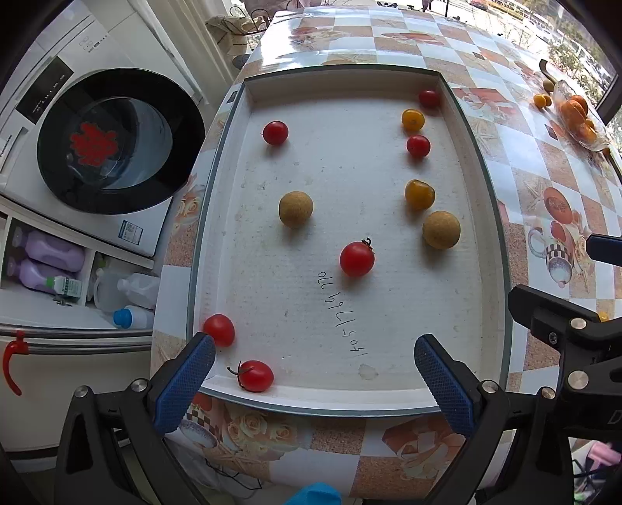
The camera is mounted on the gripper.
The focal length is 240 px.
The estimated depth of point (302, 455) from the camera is 13.7 centimeters.
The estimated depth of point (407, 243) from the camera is 16.1 centimeters.
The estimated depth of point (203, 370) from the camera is 9.0 centimeters.
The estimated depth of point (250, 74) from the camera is 24.5 centimeters.
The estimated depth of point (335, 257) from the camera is 16.7 centimeters.
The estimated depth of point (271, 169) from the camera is 19.3 centimeters.
